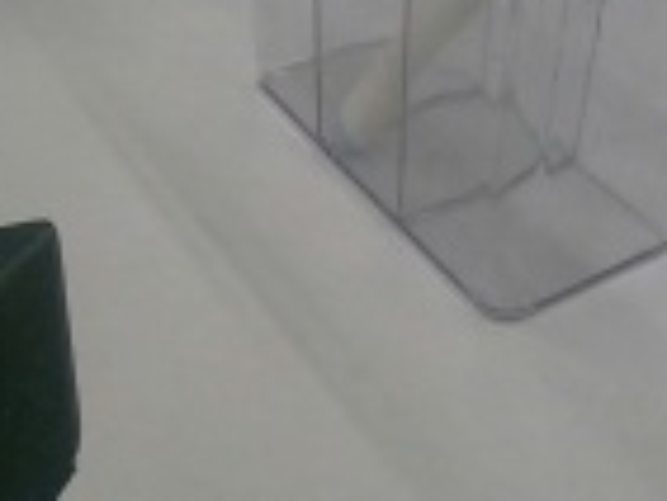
How far does the point at [219, 73] lie from the point of view of this shot? Answer in cm.
32.3 cm.

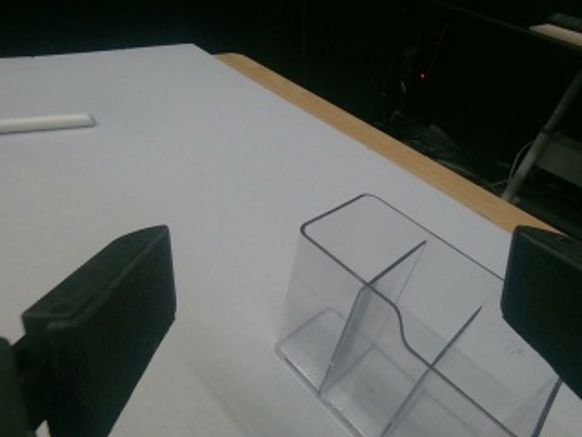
How far does the organizer at [393, 346] lie from the point of view of this shot? Answer in cm.
17.4 cm.

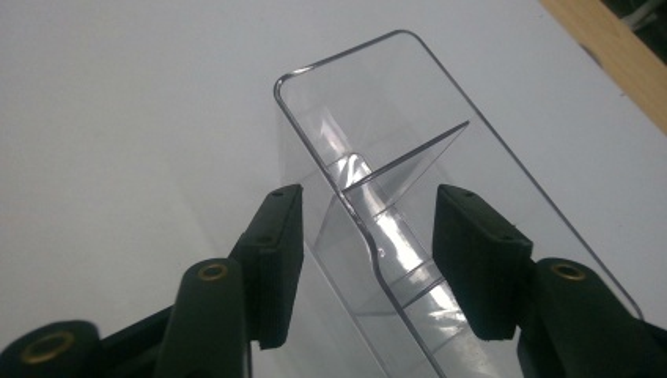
How far does the point at [523, 129] lie from the point of view of this shot? Answer in cm.
25.5 cm.

